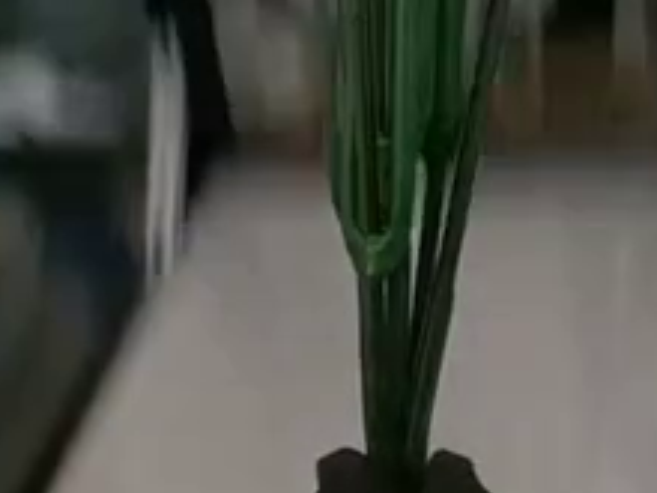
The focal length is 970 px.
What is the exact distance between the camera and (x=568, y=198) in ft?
2.151

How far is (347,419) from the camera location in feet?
1.664

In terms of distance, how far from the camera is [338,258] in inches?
24.95

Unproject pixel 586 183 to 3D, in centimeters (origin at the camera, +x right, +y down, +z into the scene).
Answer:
(17.5, -4.1, 66.7)

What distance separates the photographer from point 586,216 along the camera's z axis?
0.633 meters

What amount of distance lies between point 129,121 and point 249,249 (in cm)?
19.3

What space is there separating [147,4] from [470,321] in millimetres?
311

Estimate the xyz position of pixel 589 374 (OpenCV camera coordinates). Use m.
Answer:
(0.138, 0.069, 0.510)

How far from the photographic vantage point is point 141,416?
0.531 metres

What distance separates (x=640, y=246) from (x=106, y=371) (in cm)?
33.4

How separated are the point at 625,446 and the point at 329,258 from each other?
9.46 inches

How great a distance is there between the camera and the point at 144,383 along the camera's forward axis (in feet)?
1.825

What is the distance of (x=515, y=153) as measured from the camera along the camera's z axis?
27.75 inches

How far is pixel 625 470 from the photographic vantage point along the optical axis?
453 mm

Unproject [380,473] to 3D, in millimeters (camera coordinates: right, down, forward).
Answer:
(5, 23, 98)

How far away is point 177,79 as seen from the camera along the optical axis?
2.277ft
